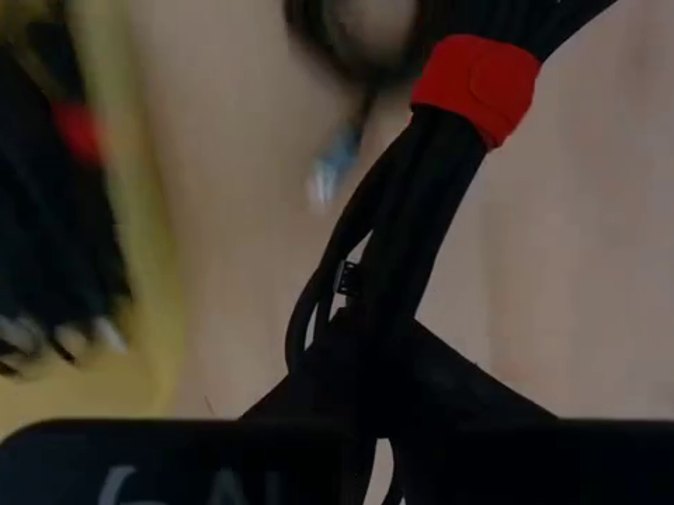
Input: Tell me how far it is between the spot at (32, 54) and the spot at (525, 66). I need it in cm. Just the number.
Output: 19.9
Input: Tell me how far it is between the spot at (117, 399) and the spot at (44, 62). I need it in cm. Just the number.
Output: 16.1
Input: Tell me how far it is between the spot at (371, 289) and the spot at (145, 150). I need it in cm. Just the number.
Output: 15.8
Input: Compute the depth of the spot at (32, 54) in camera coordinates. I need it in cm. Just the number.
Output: 18.9
